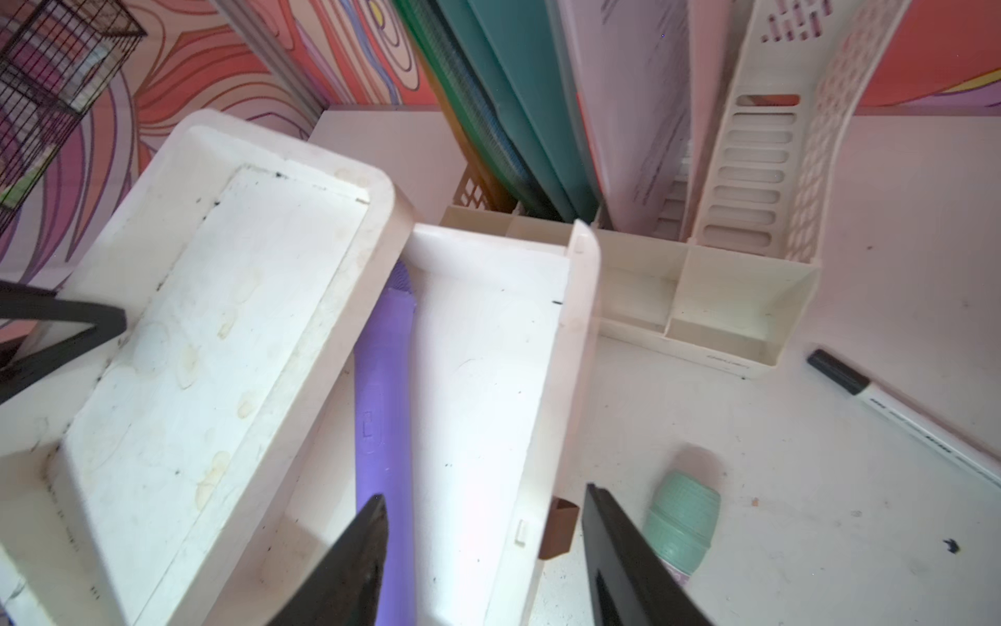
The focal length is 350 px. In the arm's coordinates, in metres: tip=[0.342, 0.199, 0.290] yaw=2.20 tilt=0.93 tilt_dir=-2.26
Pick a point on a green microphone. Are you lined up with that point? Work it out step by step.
Green microphone: pixel (681, 520)
Spot straight below the gripper: (531, 502)
Error right in the picture ≈ 0.079 m
Error up in the picture ≈ -0.017 m
Picture right, in the arm's axes = (cos(yaw), sin(yaw)) = (cos(2.20), sin(2.20)) = (-0.589, 0.808)
Picture up, in the arm's axes = (-sin(yaw), cos(yaw)) = (-0.808, -0.589)
Move = error right * picture right + error up * picture up = 0.079 * (-0.589, 0.808) + (-0.017) * (-0.808, -0.589) = (-0.033, 0.074) m
Target = tip + move = (0.342, 0.199) + (-0.033, 0.074) = (0.309, 0.273) m
Length of the move = sqrt((-0.033)^2 + 0.074^2) = 0.081 m
Lined up (within 0.02 m)? 0.081 >= 0.02, so no
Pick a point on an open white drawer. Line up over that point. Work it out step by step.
Open white drawer: pixel (574, 335)
Spot straight below the gripper: (531, 502)
Error right in the picture ≈ 0.025 m
Error up in the picture ≈ 0.065 m
Picture right, in the arm's axes = (cos(yaw), sin(yaw)) = (cos(2.20), sin(2.20)) = (-0.589, 0.808)
Picture up, in the arm's axes = (-sin(yaw), cos(yaw)) = (-0.808, -0.589)
Move = error right * picture right + error up * picture up = 0.025 * (-0.589, 0.808) + 0.065 * (-0.808, -0.589) = (-0.067, -0.018) m
Target = tip + move = (0.342, 0.199) + (-0.067, -0.018) = (0.275, 0.181) m
Length of the move = sqrt((-0.067)^2 + (-0.018)^2) = 0.069 m
Lined up before moving (within 0.02 m)? 0.069 >= 0.02, so no
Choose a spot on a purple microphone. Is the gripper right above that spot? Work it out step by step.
Purple microphone: pixel (381, 389)
Spot straight below the gripper: (531, 502)
Error right in the picture ≈ -0.095 m
Error up in the picture ≈ 0.056 m
Picture right, in the arm's axes = (cos(yaw), sin(yaw)) = (cos(2.20), sin(2.20)) = (-0.589, 0.808)
Picture up, in the arm's axes = (-sin(yaw), cos(yaw)) = (-0.808, -0.589)
Move = error right * picture right + error up * picture up = -0.095 * (-0.589, 0.808) + 0.056 * (-0.808, -0.589) = (0.011, -0.110) m
Target = tip + move = (0.342, 0.199) + (0.011, -0.110) = (0.353, 0.089) m
Length of the move = sqrt(0.011^2 + (-0.110)^2) = 0.111 m
Lined up (within 0.02 m)? 0.111 >= 0.02, so no
